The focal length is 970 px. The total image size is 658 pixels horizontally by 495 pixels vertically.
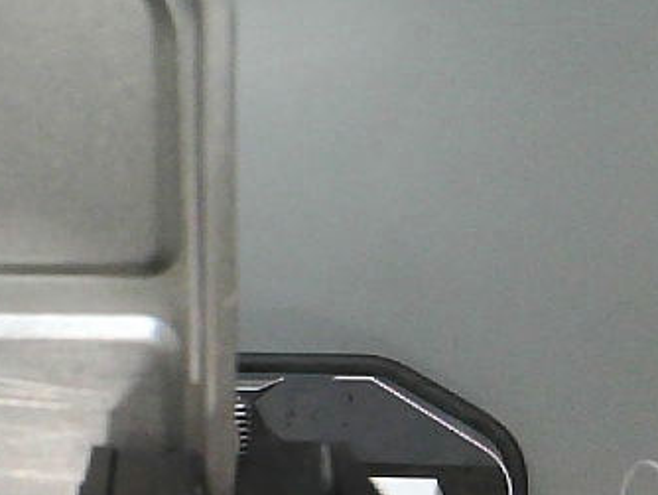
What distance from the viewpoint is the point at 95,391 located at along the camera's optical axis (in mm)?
135

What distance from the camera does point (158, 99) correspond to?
0.124 metres

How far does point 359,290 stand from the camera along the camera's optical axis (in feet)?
3.308

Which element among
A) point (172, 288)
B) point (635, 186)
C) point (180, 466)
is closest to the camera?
point (180, 466)

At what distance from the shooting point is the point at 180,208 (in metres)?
0.130

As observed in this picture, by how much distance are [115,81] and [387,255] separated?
86.6cm

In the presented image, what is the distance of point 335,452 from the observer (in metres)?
0.114

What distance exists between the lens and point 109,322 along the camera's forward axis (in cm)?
13.4

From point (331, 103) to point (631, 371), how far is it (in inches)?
15.16

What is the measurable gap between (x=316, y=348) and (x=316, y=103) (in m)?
0.248

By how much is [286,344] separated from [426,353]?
0.145 meters

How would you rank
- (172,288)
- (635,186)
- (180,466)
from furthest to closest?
1. (635,186)
2. (172,288)
3. (180,466)

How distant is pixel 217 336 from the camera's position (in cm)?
13.0

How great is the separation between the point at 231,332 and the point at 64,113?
0.037m

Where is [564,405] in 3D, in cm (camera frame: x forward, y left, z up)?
(98.4, -22.5, -15.3)

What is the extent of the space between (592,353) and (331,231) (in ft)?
0.898

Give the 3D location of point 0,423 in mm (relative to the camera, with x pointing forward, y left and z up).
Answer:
(138, 48, -26)

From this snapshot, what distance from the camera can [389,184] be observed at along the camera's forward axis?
96.8cm

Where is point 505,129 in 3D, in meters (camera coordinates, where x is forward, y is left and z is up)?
(0.946, -0.164, 0.112)

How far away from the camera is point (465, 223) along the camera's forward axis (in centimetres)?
95.3

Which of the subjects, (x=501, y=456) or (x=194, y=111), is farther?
(x=501, y=456)

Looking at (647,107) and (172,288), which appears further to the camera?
(647,107)

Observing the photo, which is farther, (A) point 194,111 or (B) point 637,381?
(B) point 637,381
